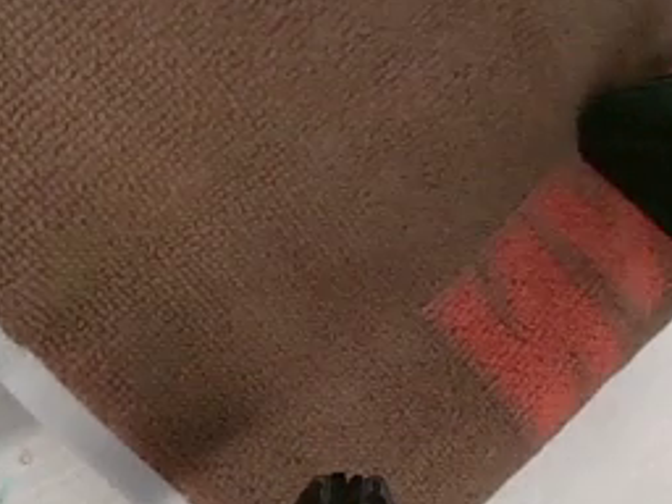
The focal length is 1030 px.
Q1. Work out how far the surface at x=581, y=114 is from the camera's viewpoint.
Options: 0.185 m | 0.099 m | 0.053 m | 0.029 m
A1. 0.185 m

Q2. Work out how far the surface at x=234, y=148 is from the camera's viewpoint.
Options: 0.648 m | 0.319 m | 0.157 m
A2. 0.157 m

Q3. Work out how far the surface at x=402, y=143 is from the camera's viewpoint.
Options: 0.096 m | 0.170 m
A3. 0.170 m

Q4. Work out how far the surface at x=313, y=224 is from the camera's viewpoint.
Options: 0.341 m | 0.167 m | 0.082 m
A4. 0.167 m

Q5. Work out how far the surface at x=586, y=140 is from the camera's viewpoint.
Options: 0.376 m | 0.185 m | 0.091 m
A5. 0.185 m

